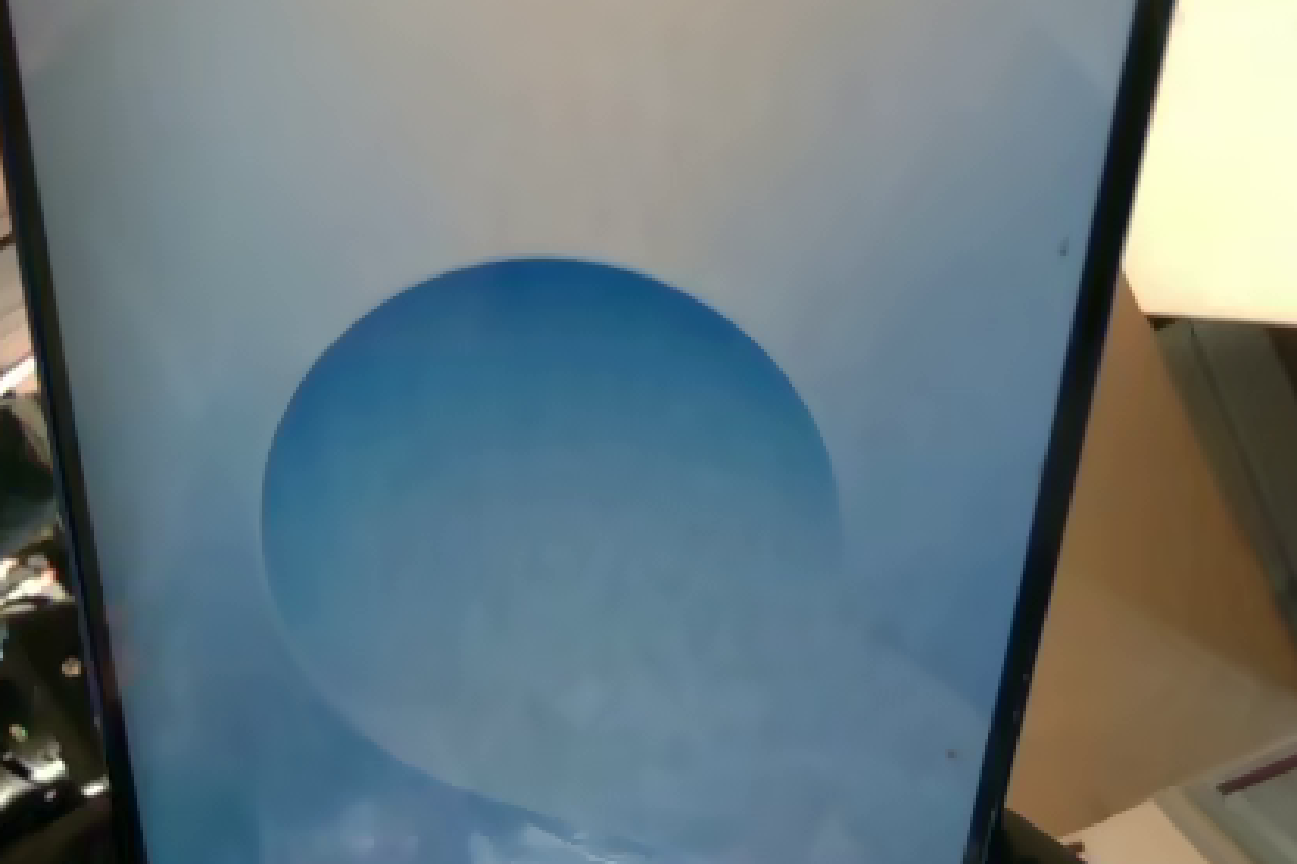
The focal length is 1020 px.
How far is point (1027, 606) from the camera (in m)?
0.077
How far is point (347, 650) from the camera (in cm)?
8.1
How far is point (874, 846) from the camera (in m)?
0.085
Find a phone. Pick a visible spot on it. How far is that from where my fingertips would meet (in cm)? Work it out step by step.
Where the fingertips would meet: at (549, 859), depth ≈ 9.5 cm
Phone: at (568, 251), depth ≈ 7.0 cm
Forward = object depth − fingertip depth = 7.0 − 9.5 = -2.5 cm
Right of the fingertips ≈ 0.2 cm
Down from the fingertips ≈ -5.1 cm
Distance = √(forward² + right² + down²) = √((-2.5)² + 0.2² + (-5.1)²) = 5.7 cm
